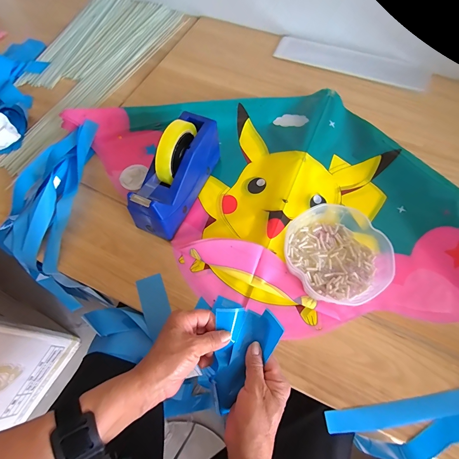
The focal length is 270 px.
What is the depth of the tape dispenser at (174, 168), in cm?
45.0
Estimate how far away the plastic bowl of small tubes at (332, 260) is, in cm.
42.9
